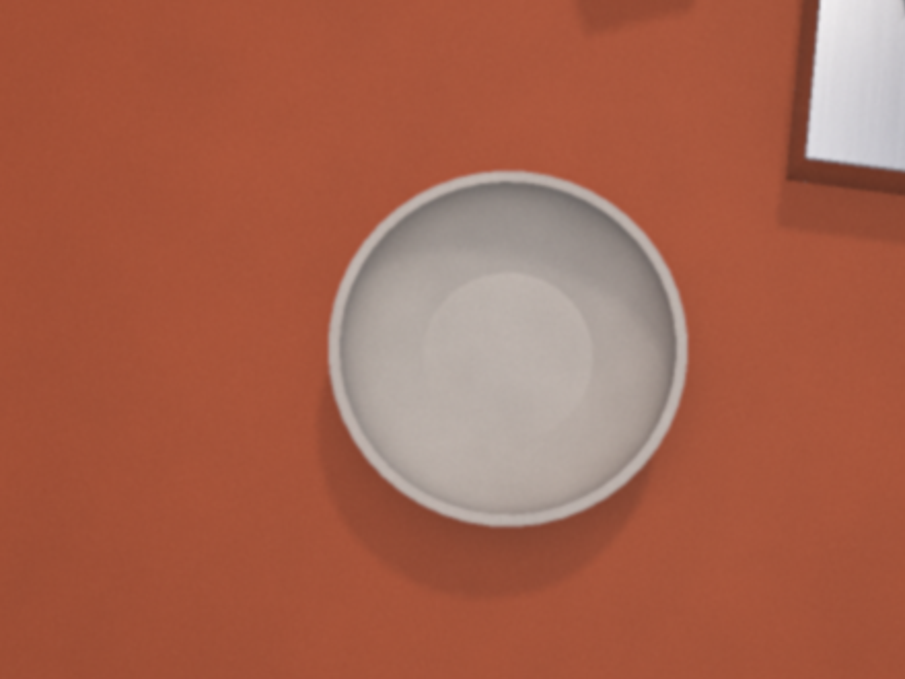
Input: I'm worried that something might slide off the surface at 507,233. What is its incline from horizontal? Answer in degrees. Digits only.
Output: 35
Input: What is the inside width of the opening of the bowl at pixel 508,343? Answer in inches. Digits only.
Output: 4.0
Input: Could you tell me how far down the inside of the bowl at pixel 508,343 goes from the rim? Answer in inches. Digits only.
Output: 1.0
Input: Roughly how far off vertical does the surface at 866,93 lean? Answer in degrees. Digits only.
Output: 90
